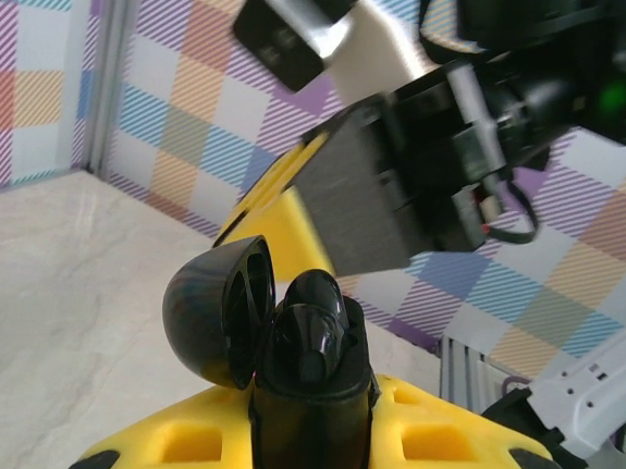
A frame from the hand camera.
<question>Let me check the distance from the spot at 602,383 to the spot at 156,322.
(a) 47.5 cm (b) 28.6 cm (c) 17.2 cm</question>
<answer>(a)</answer>
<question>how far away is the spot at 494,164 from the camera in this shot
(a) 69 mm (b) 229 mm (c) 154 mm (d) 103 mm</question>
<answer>(c)</answer>
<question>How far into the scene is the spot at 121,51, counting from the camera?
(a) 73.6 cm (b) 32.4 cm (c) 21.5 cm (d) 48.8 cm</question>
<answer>(a)</answer>
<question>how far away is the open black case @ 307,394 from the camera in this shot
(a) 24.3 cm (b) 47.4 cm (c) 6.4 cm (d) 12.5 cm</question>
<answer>(c)</answer>
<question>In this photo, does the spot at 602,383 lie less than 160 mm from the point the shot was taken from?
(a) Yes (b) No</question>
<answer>(b)</answer>
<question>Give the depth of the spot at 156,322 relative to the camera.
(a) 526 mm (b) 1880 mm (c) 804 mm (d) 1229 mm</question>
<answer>(a)</answer>
